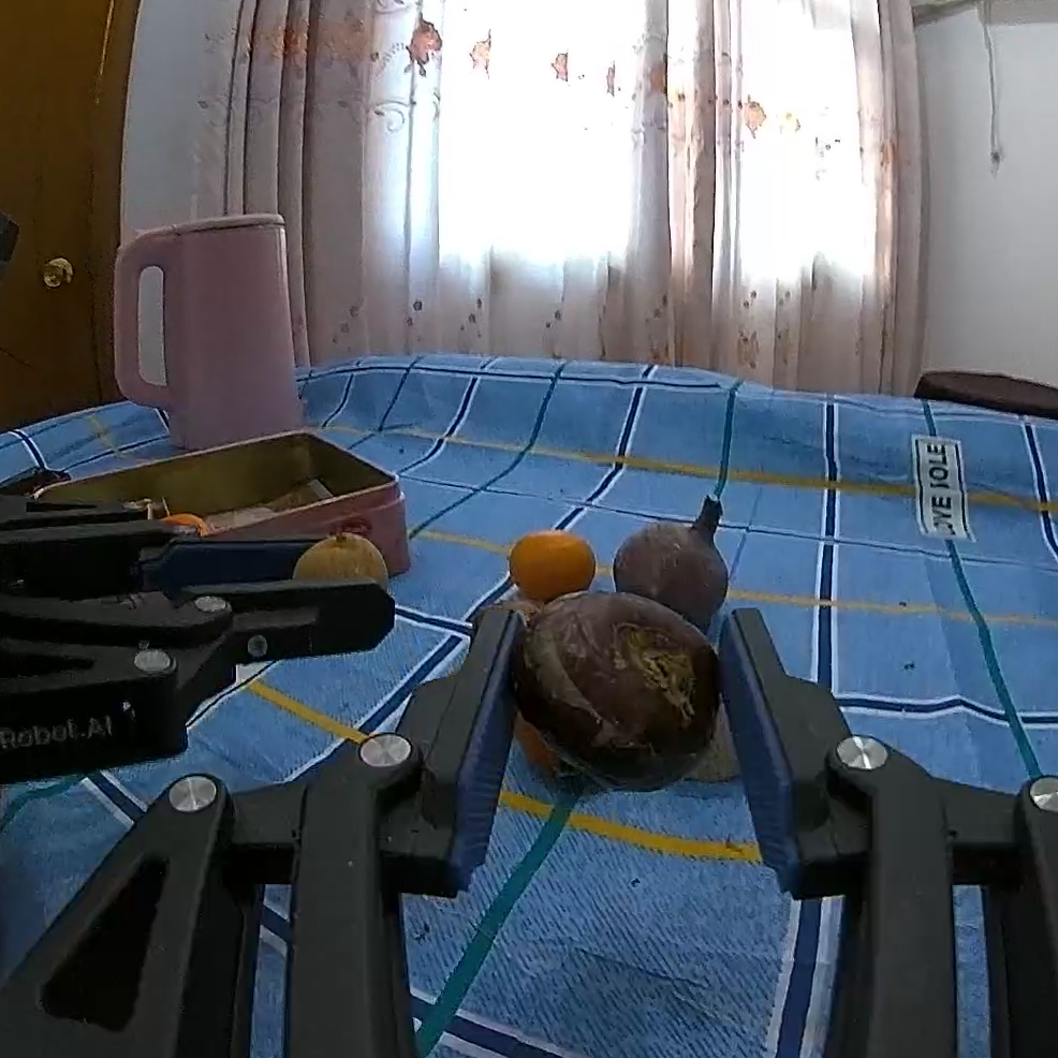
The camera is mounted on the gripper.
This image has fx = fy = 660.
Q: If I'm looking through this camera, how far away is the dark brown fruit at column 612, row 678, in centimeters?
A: 10.1 cm.
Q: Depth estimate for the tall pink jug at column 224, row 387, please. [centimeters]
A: 52.3 cm.
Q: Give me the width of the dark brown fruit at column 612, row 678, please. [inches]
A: 1.4 in.
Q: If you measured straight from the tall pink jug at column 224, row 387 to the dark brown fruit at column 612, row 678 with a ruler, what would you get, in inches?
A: 22.1 in.
